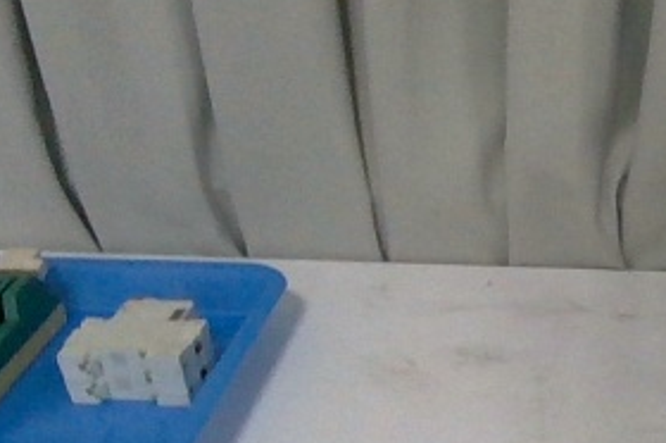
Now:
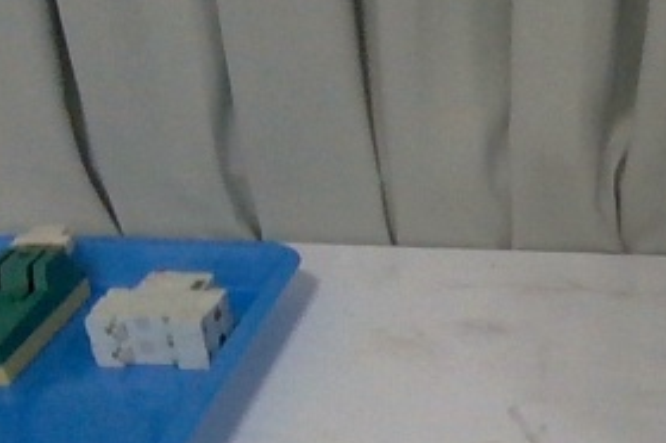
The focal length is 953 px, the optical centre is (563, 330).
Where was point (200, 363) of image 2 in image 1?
[181, 399]
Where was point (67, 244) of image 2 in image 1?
[40, 268]
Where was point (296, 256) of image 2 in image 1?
[282, 277]
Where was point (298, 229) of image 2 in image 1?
[285, 245]
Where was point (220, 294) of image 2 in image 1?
[199, 325]
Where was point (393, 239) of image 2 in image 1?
[385, 255]
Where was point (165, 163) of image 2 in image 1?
[143, 178]
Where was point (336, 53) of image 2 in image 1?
[321, 65]
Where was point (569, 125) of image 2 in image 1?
[568, 139]
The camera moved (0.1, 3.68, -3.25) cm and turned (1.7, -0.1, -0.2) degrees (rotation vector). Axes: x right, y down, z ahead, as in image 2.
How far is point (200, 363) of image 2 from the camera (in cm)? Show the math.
In image 1: (181, 399)
Lens distortion: small
Without the rotation = (181, 399) rotated by (-1.7, 0.1, 0.2) degrees = (182, 426)
Parallax in y = 426 - 363 = 63 px
Pixels from centre = 426 - 330 = 96 px
Depth = (focal length * move down - pixels from centre * move ahead) / parallax = (953 * 3.68 - 96 * (-3.25)) / 63 = (3507.04 - (-312)) / 63 = 3819.04 / 63 = 60.6 cm
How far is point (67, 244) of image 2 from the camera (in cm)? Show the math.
In image 1: (40, 268)
Lens distortion: small
Without the rotation = (40, 268) rotated by (-1.7, 0.1, 0.2) degrees = (43, 295)
Parallax in y = 295 - 244 = 51 px
Pixels from centre = 295 - 330 = -35 px
Depth = (focal length * move down - pixels from centre * move ahead) / parallax = (953 * 3.68 - (-35) * (-3.25)) / 51 = (3507.04 - 113.75) / 51 = 3393.29 / 51 = 66.5 cm
